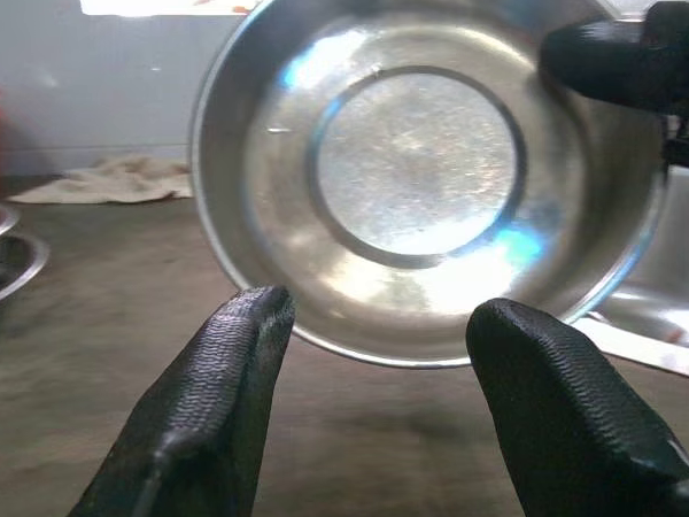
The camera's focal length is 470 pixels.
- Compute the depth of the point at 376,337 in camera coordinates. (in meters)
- 0.182m.
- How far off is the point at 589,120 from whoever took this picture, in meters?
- 0.189m.
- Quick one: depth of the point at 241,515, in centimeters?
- 6.7cm.
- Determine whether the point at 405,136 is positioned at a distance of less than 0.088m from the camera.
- No.
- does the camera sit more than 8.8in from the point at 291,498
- No.
